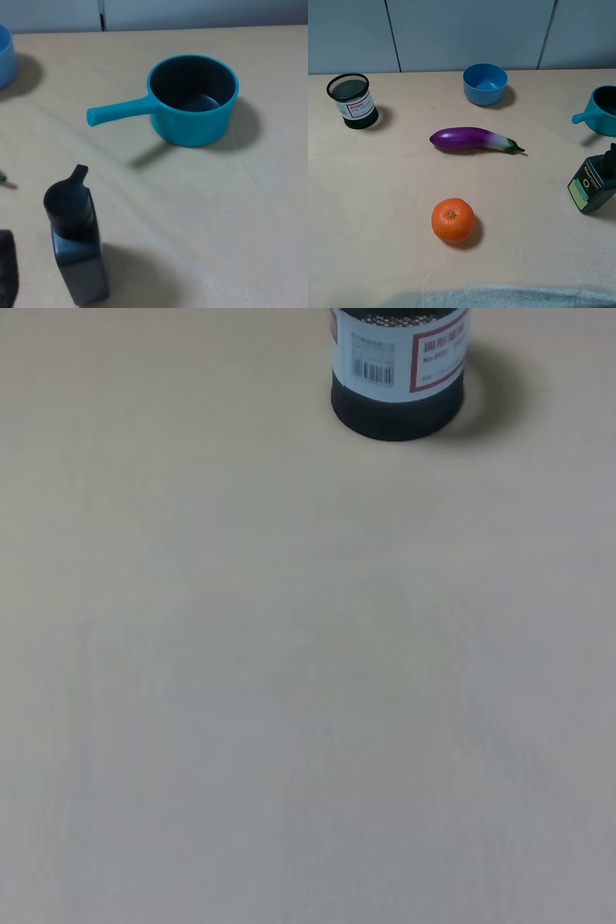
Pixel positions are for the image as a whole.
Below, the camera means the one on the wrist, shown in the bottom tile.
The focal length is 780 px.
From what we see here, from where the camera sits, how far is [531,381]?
1.586 ft

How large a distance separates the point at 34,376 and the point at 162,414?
0.098 m

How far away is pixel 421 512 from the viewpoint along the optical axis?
438mm

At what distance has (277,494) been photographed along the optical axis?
1.478 ft

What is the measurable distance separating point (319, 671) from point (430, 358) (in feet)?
0.601

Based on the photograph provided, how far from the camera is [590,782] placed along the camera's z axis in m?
0.356

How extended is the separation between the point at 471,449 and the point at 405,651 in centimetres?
13.9

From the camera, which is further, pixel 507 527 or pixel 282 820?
pixel 507 527

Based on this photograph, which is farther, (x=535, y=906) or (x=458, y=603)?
(x=458, y=603)

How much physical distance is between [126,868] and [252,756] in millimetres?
74

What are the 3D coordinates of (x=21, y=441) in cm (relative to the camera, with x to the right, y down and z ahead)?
(-17.9, -10.9, 48.2)

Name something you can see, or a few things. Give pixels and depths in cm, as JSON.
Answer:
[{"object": "cup", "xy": [399, 366], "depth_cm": 43.1}]

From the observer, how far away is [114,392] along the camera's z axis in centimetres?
50.1

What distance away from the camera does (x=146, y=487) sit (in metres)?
0.459

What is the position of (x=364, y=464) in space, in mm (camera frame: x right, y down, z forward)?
(33, -89, 459)

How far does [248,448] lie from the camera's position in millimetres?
470

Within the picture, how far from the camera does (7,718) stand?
15.18 inches

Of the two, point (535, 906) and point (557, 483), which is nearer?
point (535, 906)
